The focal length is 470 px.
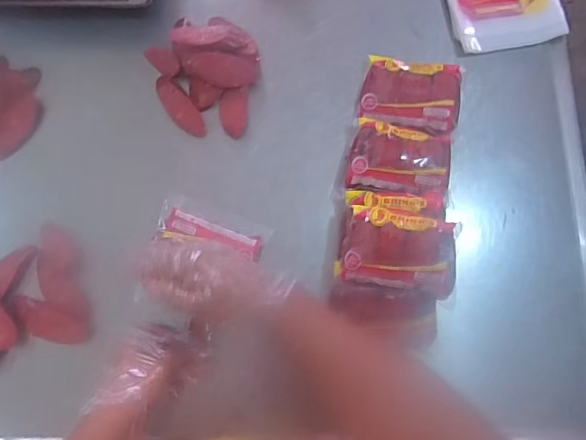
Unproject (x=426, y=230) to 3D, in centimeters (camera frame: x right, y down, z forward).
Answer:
(15.5, 1.1, 55.2)

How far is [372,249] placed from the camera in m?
0.57

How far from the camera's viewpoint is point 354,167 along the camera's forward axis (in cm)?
62.0

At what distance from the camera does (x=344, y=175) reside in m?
0.64

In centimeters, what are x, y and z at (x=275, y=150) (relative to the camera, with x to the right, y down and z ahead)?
(-2.4, -9.9, 66.7)

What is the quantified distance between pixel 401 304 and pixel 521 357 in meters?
0.20

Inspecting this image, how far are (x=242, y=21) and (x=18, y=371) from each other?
57.2cm

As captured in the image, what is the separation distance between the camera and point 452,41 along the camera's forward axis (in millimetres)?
687

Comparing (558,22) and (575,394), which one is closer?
(575,394)

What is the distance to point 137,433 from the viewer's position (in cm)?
48.5

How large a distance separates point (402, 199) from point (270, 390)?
0.31 m

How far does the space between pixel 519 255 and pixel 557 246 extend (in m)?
0.05

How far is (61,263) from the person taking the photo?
62.4 cm

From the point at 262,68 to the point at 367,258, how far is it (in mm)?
326

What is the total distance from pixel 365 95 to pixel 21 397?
0.60 metres

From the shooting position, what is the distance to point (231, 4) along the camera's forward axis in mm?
709

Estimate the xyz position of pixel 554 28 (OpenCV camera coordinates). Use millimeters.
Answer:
(379, -277, 673)

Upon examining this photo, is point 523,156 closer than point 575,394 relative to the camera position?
No

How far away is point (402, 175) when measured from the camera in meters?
0.61

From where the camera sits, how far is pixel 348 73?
685mm
